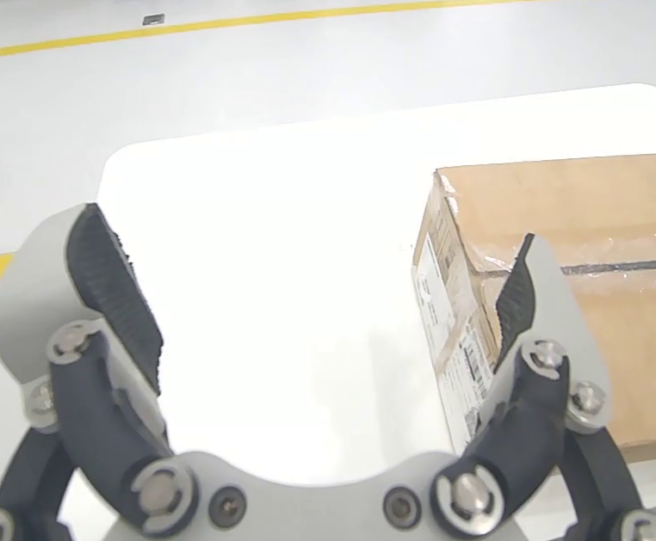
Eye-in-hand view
<question>How far is the spot at (581, 82) from where the picture was taken?</question>
<answer>5.5 ft</answer>
<question>How far into the scene is the spot at (228, 28), counting from the camera?</question>
<answer>6.0 ft</answer>
<question>Between the spot at (23, 37) and the spot at (352, 84), what's the distance?</question>
<answer>5.3 ft</answer>
<question>Need depth of the spot at (352, 84) from the camera.</question>
<answer>5.4 ft</answer>
<question>For this image, determine the depth of the spot at (23, 37).</question>
<answer>5.8 ft</answer>
